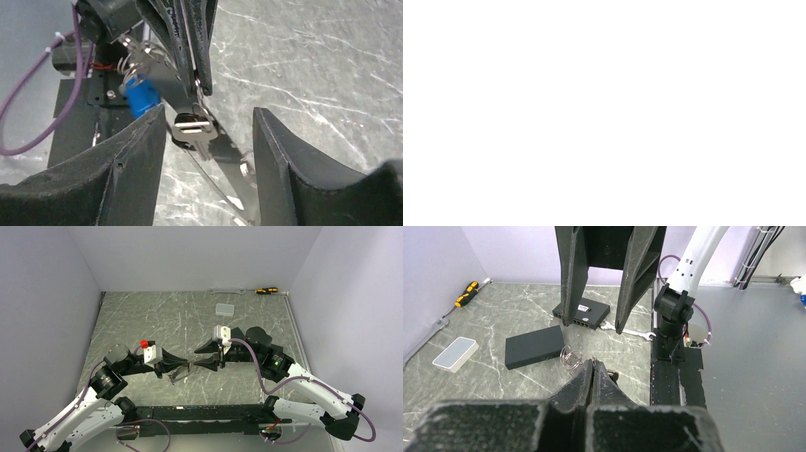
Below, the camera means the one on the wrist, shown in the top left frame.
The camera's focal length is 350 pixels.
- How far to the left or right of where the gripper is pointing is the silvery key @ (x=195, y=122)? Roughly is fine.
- It comes to 0.01 metres left.
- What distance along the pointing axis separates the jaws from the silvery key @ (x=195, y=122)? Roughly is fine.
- Looks like 0.02 metres.
